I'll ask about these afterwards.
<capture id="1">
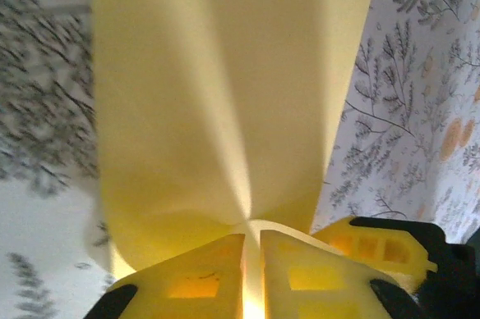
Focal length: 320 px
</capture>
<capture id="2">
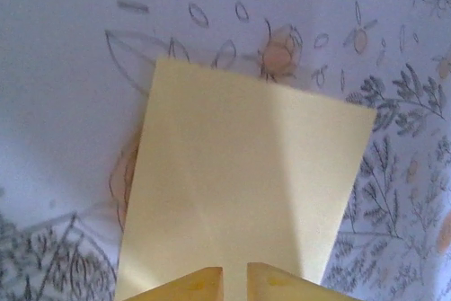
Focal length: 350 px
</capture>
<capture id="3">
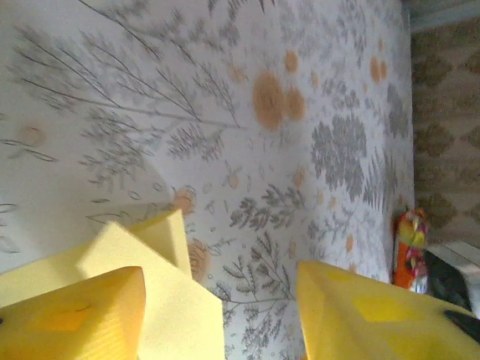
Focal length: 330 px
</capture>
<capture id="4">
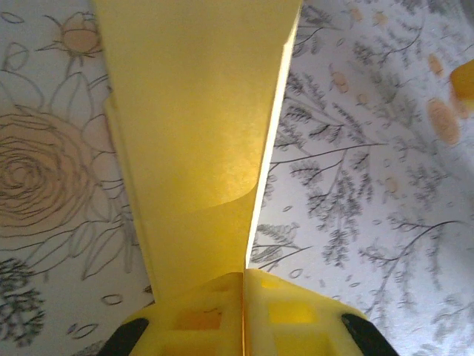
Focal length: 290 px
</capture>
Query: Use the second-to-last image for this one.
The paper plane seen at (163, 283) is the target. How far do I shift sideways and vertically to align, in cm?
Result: left by 2.6, down by 4.8
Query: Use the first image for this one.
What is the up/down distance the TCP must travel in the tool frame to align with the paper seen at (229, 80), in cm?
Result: up by 4.1
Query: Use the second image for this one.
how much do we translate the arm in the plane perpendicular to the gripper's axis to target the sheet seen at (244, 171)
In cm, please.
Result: right by 0.3, up by 1.4
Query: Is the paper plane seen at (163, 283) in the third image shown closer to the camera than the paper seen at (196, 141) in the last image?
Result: No
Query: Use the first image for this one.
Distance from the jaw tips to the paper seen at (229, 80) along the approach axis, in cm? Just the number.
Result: 3.1
